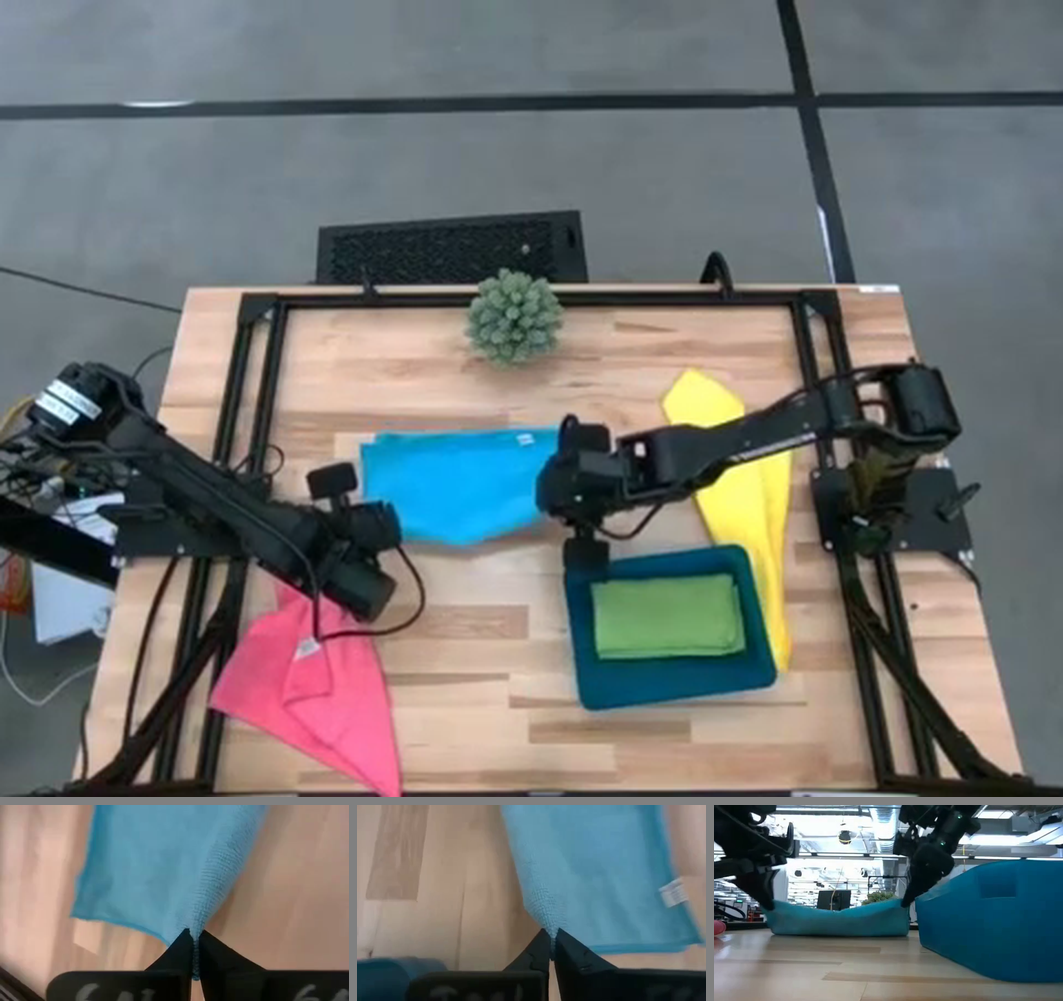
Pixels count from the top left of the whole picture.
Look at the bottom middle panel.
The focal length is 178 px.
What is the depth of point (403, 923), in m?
0.161
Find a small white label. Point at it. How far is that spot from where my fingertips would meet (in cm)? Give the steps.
Where the fingertips would meet: pixel (549, 934), depth ≈ 10.9 cm
Small white label: pixel (672, 891), depth ≈ 18.7 cm
Ahead = object depth - fingertip depth = 18.7 - 10.9 = 7.8 cm
Right of the fingertips ≈ 14.0 cm
Down from the fingertips ≈ -3.2 cm
Total distance = √(ahead² + right² + down²) = √(7.8² + 14.0² + (-3.2)²) = 16.3 cm
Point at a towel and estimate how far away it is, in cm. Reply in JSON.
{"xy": [596, 876], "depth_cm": 18.4}
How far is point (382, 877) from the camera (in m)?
0.167
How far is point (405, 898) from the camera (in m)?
0.165
